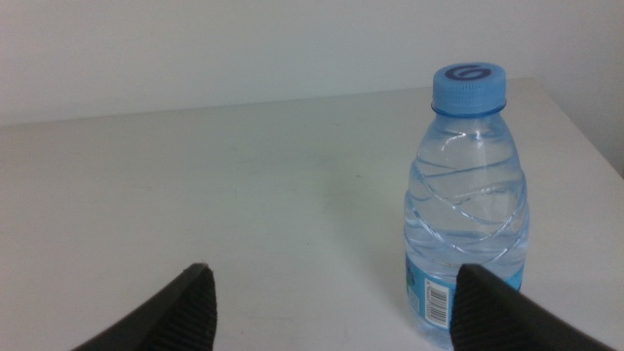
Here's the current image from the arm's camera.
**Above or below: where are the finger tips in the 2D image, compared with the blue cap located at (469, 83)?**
below

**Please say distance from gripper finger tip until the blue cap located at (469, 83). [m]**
0.112 m

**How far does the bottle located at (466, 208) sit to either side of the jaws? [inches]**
right by 2.5 in

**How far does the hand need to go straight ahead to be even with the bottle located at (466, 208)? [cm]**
8.7 cm

